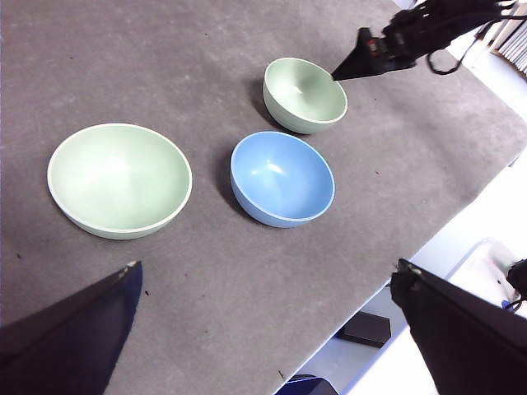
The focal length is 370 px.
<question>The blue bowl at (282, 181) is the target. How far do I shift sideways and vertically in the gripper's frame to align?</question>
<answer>Right by 0.7 inches, down by 3.4 inches.</answer>
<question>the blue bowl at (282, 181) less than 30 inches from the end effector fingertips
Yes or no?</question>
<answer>Yes.</answer>
